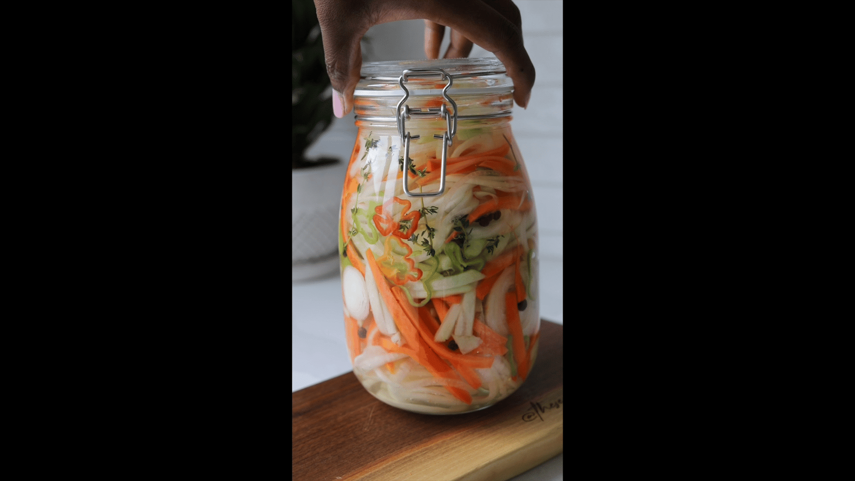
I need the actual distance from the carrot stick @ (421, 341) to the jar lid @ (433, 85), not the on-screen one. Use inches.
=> 5.7 inches.
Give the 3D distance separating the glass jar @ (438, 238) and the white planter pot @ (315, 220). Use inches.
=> 13.1 inches.
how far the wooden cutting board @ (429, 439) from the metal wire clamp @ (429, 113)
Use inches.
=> 7.4 inches.
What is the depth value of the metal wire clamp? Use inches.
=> 17.4 inches.
